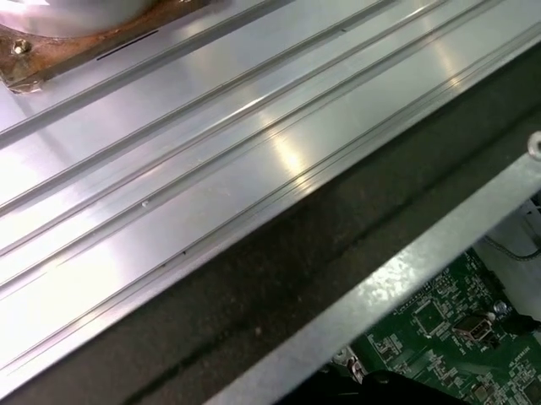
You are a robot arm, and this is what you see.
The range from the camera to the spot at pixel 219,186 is 21.8 cm.
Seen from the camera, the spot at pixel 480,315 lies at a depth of 20.0 cm.
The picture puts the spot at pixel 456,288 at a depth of 20.4 cm.
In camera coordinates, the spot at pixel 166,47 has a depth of 22.4 cm.
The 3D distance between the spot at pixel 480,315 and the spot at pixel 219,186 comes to 18.0 cm.
